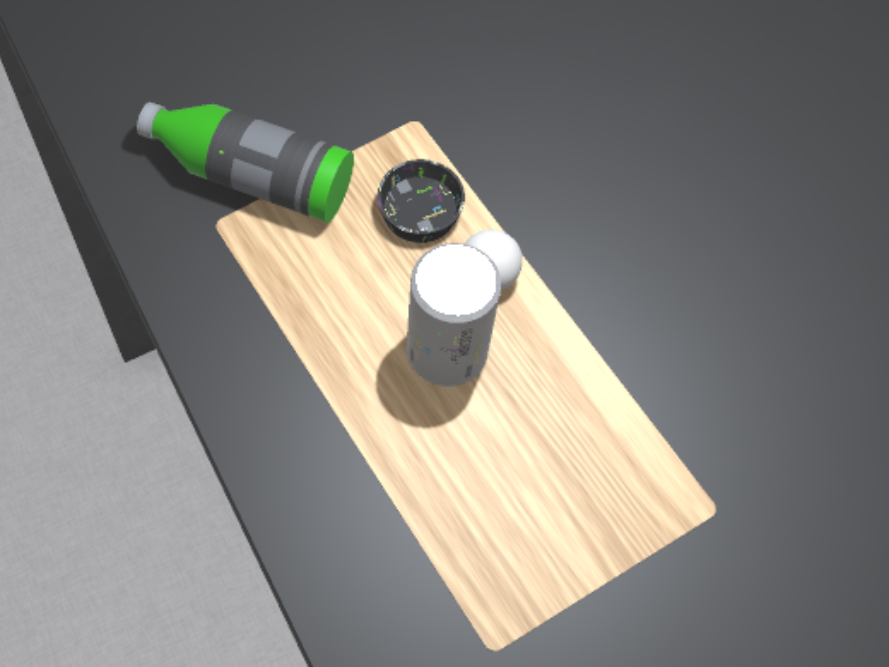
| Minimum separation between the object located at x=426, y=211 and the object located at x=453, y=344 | 6 cm |
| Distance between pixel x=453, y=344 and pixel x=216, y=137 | 28 cm |
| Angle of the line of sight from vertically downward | 26° |
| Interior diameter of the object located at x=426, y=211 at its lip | 7 cm |
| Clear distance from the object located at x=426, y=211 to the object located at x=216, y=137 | 3 cm |
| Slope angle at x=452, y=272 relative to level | 0° |
